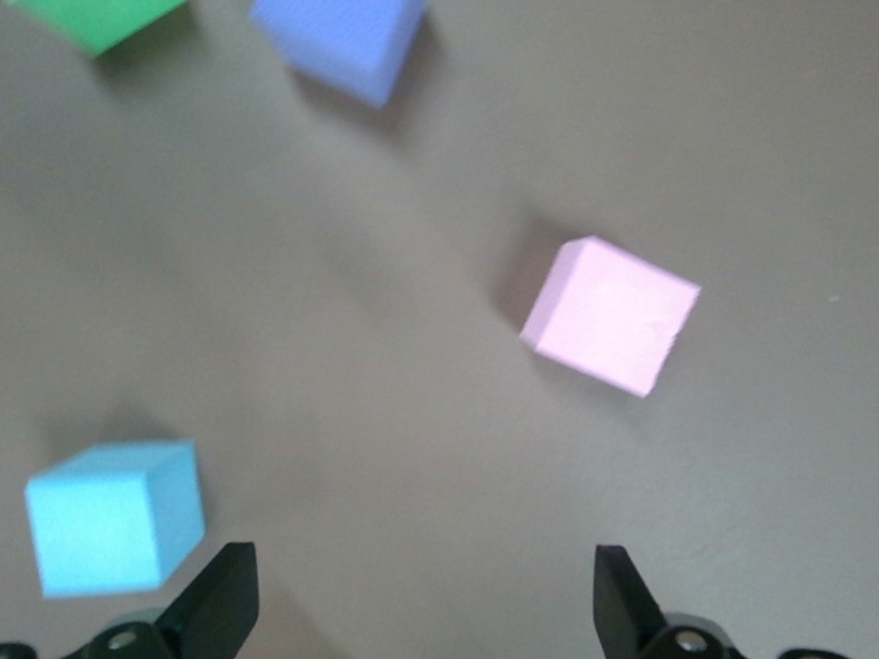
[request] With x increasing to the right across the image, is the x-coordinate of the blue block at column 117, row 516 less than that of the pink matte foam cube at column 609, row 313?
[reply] Yes
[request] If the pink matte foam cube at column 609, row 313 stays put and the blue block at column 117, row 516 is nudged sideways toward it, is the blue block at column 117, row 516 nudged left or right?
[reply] Right
